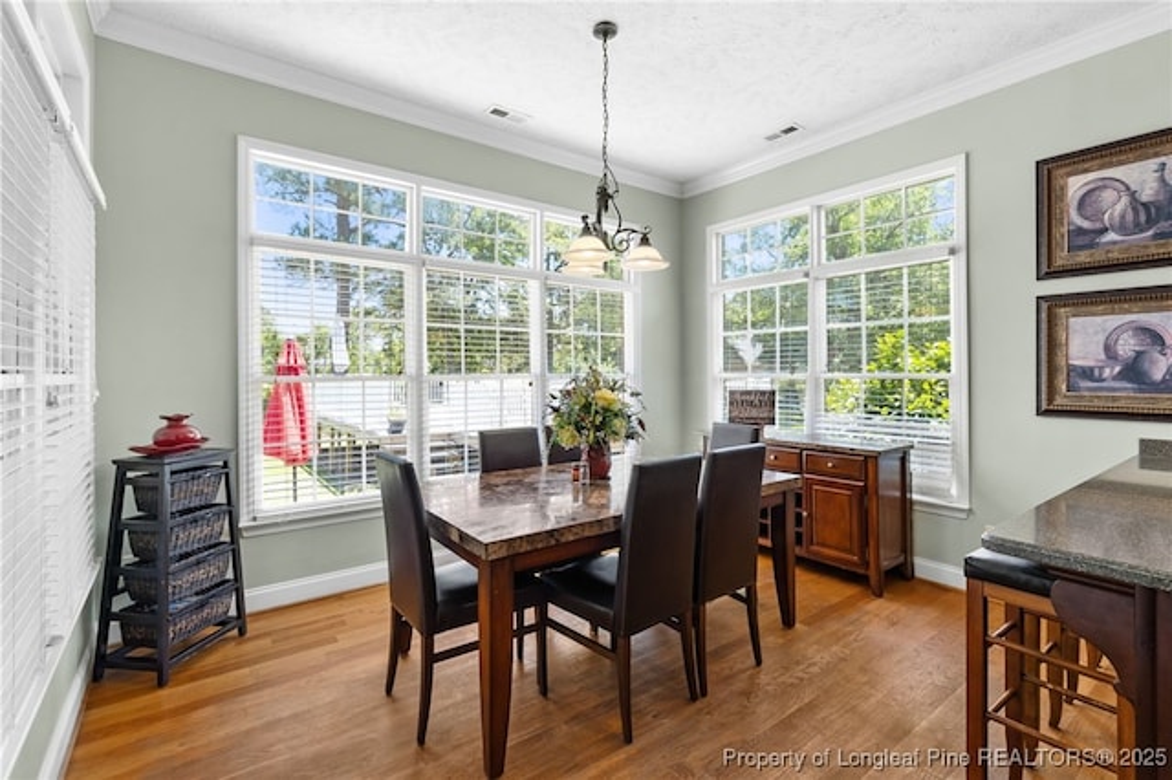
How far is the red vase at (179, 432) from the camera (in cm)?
272.3
